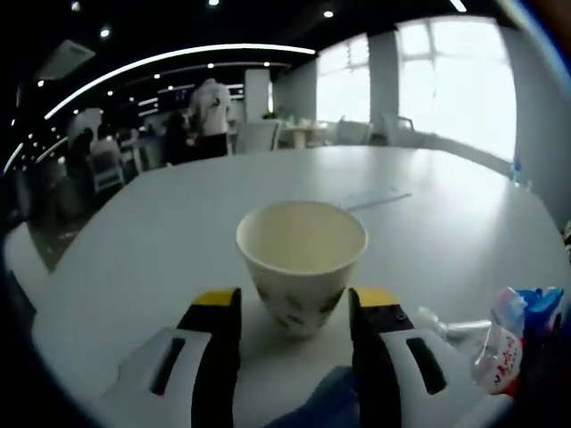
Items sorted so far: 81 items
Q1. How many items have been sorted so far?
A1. A total of 81 items have been sorted so far.

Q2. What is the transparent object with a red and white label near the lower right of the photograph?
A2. A clear plastic bottle

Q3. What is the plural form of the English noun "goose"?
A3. Geese

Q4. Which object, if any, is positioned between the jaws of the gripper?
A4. A pale cup with a dark pattern

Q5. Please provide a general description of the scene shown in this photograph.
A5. The photograph shows a large white table in an indoor space with a dark ceiling and bright strip lights. A cup stands between the jaws of a gripper in the foreground, with a clear bottle and some colourful packaging to the right. Chairs, people and bright windows are visible in the background.

Q6. Need the farther of pixel x=281, y=89 and the point near x=178, y=223 from the camera.
A6. pixel x=281, y=89

Q7. In this image, is the paper cup near x=302, y=264 over 2.3 inches away from the camera? True or false?
A7. true

